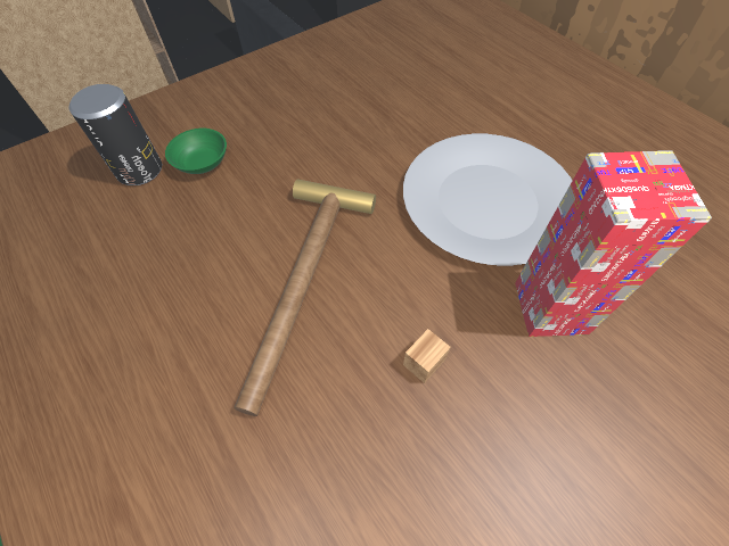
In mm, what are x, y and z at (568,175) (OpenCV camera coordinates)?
(281, -134, 594)

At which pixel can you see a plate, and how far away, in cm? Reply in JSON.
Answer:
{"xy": [484, 196], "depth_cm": 59.5}

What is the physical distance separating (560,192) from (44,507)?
26.65 inches

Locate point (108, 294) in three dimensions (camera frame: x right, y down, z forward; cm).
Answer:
(-31.0, 2.6, 52.4)

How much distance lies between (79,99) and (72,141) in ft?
0.569

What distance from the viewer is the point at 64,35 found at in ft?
4.764

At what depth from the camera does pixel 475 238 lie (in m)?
0.556

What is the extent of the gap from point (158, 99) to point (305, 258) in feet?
1.432

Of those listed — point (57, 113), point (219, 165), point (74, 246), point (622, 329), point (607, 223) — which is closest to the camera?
point (607, 223)

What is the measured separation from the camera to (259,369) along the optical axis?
44.6cm

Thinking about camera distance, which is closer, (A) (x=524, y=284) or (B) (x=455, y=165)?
(A) (x=524, y=284)

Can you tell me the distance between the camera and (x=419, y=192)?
588 millimetres

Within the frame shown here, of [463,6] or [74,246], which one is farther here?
[463,6]

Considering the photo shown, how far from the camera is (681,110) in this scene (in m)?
0.692

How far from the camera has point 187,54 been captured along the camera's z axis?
7.294ft

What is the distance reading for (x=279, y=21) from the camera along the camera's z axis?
5.614 feet

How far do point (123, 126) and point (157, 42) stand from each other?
161.1cm

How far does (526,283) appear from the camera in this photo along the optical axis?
488 mm

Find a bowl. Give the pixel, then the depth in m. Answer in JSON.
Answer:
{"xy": [196, 150], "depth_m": 0.648}

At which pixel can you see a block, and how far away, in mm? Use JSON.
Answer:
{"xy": [426, 355], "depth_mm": 439}

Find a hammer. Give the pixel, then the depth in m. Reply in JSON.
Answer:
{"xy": [297, 284], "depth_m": 0.499}
